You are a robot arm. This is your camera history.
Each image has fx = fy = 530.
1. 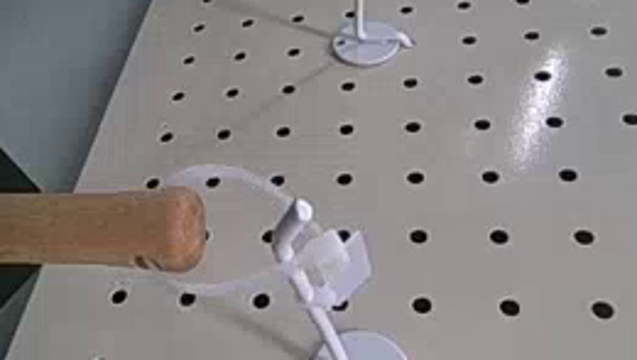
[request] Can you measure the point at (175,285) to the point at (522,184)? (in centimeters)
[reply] 14.2 cm
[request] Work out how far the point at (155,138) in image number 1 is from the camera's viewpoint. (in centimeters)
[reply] 25.5 cm
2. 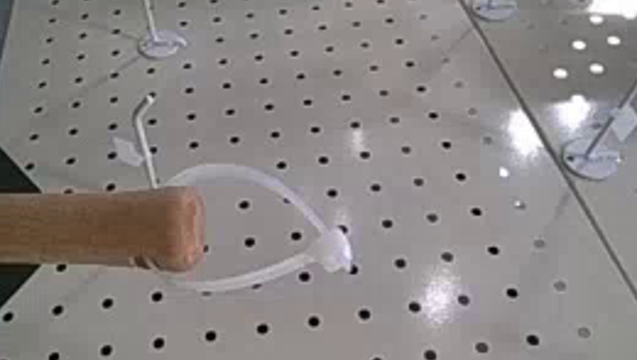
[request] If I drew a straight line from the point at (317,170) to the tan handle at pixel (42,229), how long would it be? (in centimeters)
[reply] 26.7 cm
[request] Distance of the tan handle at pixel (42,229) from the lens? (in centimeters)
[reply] 10.1 cm
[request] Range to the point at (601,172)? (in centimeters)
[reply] 37.2 cm
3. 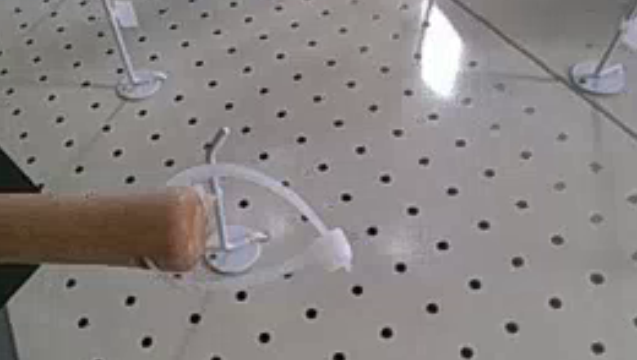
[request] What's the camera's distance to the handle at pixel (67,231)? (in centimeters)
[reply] 10.1 cm
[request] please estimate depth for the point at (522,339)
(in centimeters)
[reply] 27.8 cm
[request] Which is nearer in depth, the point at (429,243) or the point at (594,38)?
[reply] the point at (429,243)
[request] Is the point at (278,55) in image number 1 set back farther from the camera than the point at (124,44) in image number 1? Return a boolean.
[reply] false
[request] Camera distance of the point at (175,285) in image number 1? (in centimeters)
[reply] 20.0 cm
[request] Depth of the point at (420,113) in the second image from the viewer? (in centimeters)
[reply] 40.1 cm
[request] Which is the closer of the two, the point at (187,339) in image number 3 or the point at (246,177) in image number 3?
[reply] the point at (187,339) in image number 3
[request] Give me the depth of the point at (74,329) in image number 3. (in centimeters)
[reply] 27.9 cm
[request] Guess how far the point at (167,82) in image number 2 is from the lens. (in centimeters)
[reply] 41.1 cm
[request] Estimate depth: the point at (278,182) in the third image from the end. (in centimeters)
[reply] 23.1 cm
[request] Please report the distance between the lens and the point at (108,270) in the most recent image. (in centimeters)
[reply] 30.3 cm
